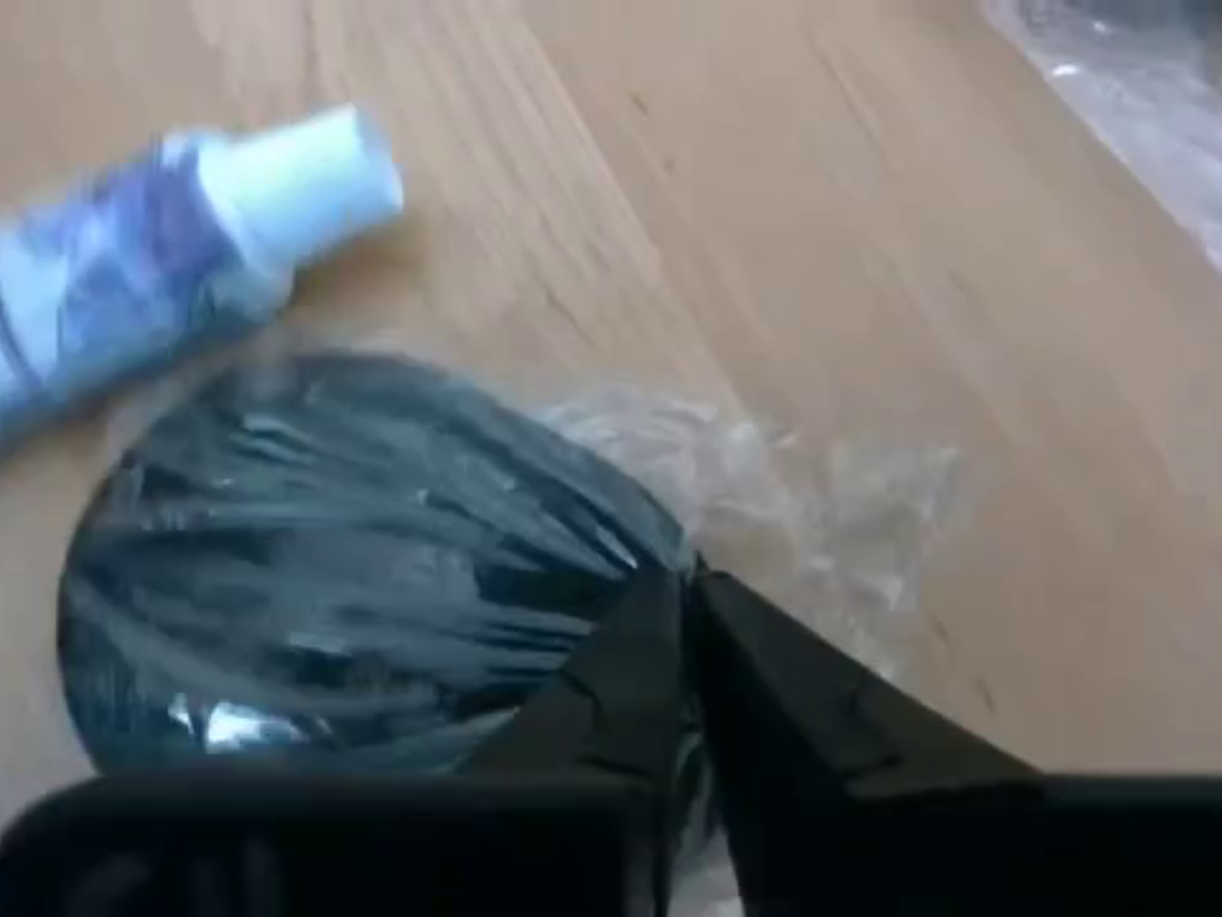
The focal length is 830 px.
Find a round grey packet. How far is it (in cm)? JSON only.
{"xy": [355, 599], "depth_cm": 10.2}
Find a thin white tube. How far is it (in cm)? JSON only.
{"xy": [62, 281], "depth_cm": 10.3}
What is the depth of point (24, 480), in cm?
10.8
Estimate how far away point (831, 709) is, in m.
0.068
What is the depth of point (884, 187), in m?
0.104
